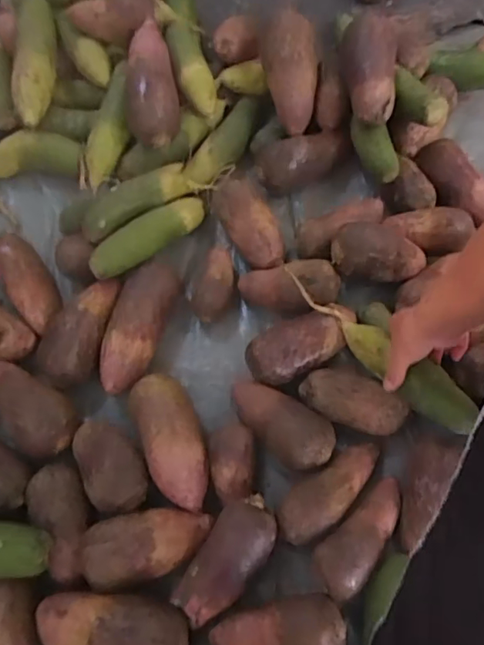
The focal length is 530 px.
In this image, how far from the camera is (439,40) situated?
94.6 cm

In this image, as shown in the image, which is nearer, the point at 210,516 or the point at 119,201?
the point at 210,516

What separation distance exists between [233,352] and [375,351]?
212 millimetres

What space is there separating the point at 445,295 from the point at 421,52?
0.57 metres

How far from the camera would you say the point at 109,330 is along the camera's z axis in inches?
27.60

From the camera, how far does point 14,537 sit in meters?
0.57

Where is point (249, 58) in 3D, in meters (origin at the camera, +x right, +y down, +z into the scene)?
(0.014, -0.415, 0.859)

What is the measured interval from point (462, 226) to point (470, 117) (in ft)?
1.00

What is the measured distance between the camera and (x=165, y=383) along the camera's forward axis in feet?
2.18

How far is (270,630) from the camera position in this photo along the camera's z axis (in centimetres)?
53.2

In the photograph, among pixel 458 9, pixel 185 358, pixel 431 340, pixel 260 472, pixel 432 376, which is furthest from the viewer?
pixel 458 9

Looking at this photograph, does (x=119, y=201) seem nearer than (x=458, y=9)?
Yes

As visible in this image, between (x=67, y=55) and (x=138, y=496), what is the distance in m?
0.71

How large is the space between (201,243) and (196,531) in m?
0.42

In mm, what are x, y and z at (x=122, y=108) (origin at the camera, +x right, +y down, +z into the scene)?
(-166, -302, 784)

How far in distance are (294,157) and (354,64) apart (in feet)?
0.50

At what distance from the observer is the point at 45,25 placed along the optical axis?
857mm

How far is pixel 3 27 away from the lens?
935mm

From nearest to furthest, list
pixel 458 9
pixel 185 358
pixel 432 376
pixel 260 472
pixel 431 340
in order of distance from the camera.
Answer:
pixel 431 340 → pixel 432 376 → pixel 260 472 → pixel 185 358 → pixel 458 9

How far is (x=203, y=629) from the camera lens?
57.4cm

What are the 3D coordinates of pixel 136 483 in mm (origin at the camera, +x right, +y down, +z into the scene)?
(-121, 187, 610)

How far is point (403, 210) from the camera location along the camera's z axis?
77.6cm

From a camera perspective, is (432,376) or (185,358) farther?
(185,358)
